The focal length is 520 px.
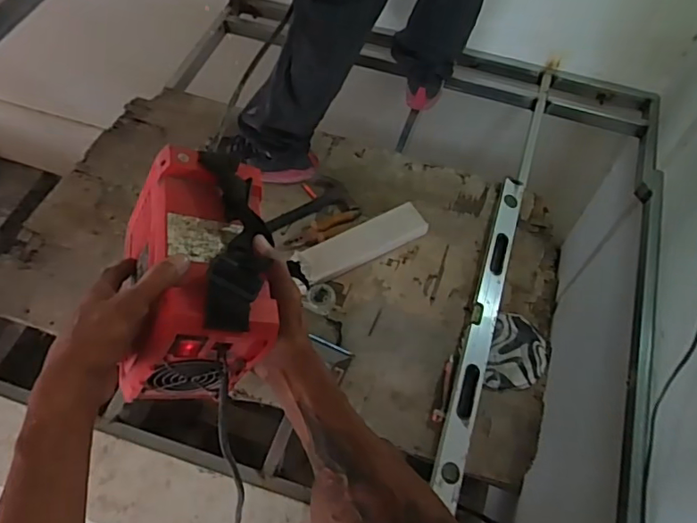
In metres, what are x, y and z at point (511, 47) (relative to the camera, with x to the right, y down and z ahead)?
(0.497, -0.648, 1.543)

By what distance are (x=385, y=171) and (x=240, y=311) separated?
36.58 inches

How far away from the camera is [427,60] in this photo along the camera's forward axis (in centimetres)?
131.7

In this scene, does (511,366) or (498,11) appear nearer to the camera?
(511,366)

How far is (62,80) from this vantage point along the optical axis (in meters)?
2.491

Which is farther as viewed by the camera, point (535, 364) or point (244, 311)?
point (535, 364)

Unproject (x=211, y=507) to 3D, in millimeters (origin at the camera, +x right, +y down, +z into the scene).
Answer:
(-243, 439, 949)

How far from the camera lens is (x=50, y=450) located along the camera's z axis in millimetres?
366

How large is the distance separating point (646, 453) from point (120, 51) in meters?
2.346

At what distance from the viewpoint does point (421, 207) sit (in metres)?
1.258

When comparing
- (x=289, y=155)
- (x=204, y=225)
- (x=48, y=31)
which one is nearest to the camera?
(x=204, y=225)

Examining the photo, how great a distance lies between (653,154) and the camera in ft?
4.490

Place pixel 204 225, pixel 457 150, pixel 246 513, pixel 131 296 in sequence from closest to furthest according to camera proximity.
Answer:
1. pixel 131 296
2. pixel 204 225
3. pixel 246 513
4. pixel 457 150

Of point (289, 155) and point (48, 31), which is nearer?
point (289, 155)

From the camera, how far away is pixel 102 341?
40.3 centimetres

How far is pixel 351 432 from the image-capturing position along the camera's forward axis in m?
0.470

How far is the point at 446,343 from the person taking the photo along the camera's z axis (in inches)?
42.54

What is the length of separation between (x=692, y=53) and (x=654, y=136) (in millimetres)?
238

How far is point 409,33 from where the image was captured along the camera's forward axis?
1.280 m

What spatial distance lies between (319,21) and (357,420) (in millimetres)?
769

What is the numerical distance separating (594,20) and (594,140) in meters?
0.360

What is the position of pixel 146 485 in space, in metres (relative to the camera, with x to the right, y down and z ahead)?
(-0.360, 0.404, 0.963)

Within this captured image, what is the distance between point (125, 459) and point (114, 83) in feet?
6.092
